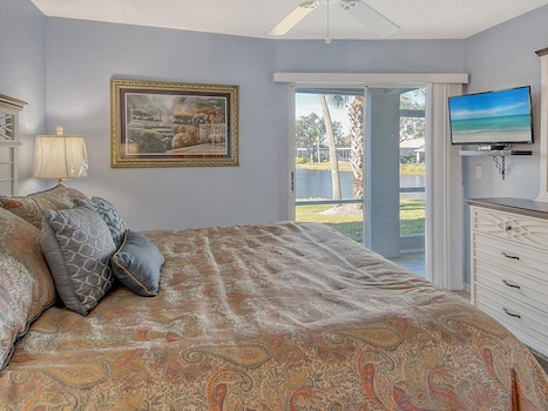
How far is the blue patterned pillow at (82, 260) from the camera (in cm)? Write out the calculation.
Edges: (49, 209), (86, 315)
Real size ≈ 41.0 cm
Apparent size = √((86 − 49)² + (315 − 209)²) = 112 px
Focal length ≈ 390 px
Depth = focal length × real size / apparent size = 390 × 41.0 / 112 = 142.8 cm
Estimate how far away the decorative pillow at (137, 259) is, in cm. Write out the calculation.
Edges: (111, 257), (160, 283)
Real size ≈ 22.2 cm
Apparent size = √((160 − 111)² + (283 − 257)²) = 55 px
Depth = focal length × real size / apparent size = 390 × 22.2 / 55 = 157.4 cm
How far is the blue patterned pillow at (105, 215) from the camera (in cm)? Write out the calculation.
Edges: (75, 200), (120, 246)
Real size ≈ 31.3 cm
Apparent size = √((120 − 75)² + (246 − 200)²) = 64 px
Depth = focal length × real size / apparent size = 390 × 31.3 / 64 = 190.7 cm
